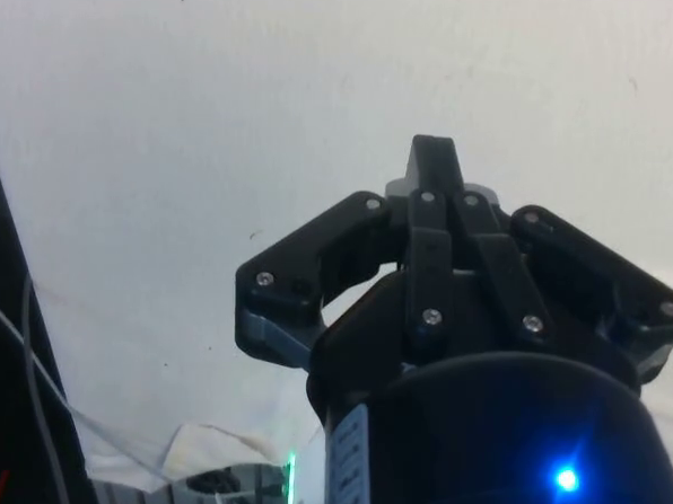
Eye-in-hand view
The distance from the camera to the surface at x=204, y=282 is 27.3 in.
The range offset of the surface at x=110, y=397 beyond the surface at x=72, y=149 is 8.3 in.
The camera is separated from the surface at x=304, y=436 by 33.5 in.
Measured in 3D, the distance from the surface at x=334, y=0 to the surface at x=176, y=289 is 13.1 in.
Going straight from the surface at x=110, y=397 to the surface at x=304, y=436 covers 9.3 in.
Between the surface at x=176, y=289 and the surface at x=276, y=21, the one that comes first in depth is the surface at x=276, y=21.
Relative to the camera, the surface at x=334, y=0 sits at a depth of 20.3 in.
